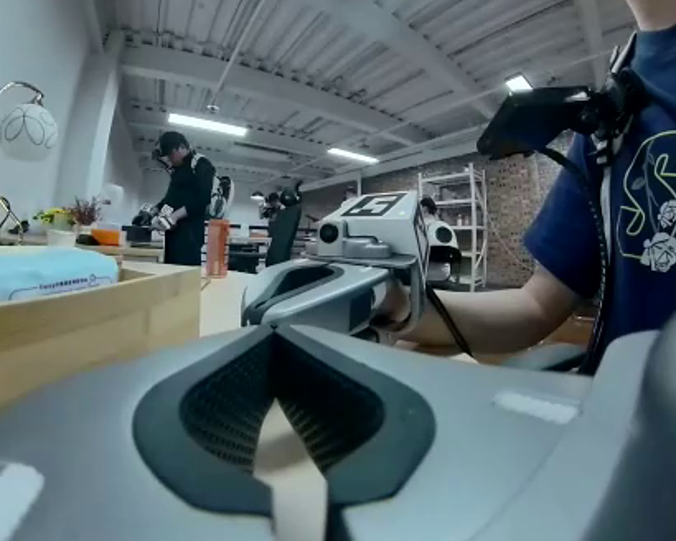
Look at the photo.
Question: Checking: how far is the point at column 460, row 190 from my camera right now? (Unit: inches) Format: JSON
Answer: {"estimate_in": 160.4}

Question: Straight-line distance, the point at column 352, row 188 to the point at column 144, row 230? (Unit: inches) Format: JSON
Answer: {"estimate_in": 168.2}

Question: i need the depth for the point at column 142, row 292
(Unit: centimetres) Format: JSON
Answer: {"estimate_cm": 14.5}

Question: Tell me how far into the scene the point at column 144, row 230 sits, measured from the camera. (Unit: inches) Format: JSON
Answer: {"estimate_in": 46.8}

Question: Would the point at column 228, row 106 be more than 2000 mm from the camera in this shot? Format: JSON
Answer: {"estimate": true}

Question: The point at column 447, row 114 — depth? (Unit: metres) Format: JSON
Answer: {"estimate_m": 3.576}

